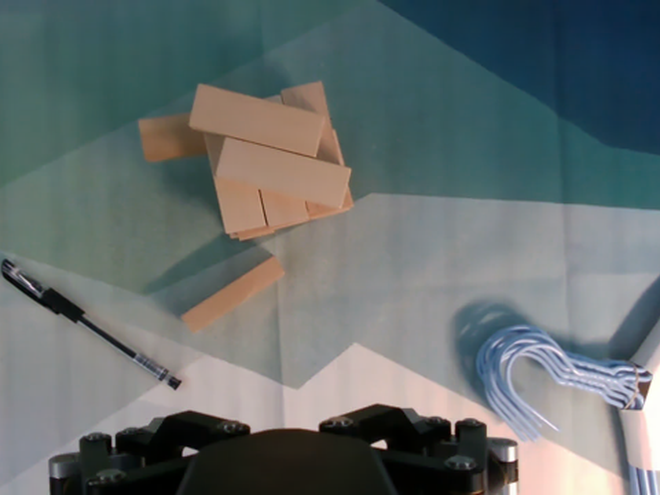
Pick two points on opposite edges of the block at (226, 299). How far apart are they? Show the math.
Real size ≈ 7.5 cm
Edge pixels: (187, 325), (279, 265)
Size in the image = √((279 − 187)² + (325 − 265)²) = 110 px
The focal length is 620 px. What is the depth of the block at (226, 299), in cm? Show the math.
Depth = focal length × real size / size in the image = 620 × 7.5 / 110 = 42.3 cm
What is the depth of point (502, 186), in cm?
44.7
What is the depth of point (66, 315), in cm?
43.8
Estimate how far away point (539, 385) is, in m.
0.449
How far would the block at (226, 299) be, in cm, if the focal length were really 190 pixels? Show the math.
Depth = focal length × real size / size in the image = 190 × 7.5 / 110 = 13.0 cm
